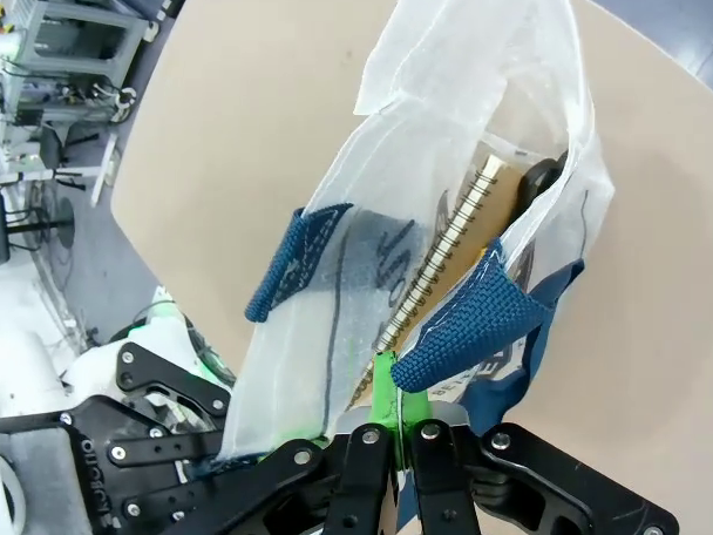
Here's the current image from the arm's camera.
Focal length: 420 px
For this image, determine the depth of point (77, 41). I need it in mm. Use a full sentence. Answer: The depth of point (77, 41) is 1703 millimetres.
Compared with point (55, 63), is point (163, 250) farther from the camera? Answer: no
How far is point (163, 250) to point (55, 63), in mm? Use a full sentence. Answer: Measured in 3D, the distance from point (163, 250) to point (55, 63) is 1852 millimetres.
